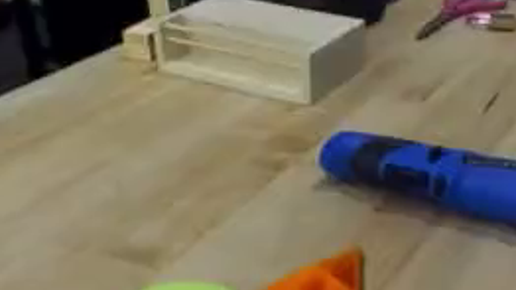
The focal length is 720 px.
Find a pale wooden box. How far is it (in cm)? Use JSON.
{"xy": [268, 50], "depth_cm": 68.7}
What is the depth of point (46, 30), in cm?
281.9
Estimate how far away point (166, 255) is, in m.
0.480
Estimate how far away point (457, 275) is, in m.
0.466
